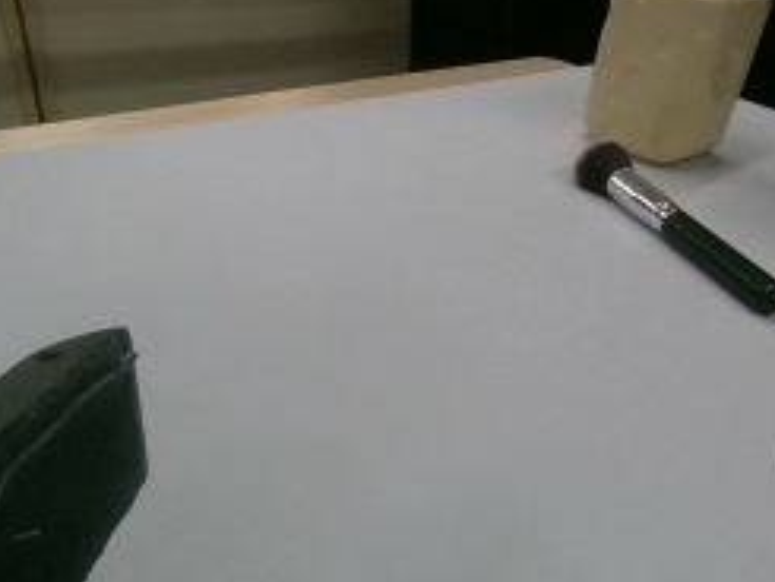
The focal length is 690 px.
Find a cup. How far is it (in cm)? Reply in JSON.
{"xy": [681, 36], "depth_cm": 42.0}
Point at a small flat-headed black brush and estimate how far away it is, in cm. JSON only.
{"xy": [608, 178], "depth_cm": 40.7}
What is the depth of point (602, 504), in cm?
22.0
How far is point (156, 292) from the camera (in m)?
0.295
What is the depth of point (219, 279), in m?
0.307
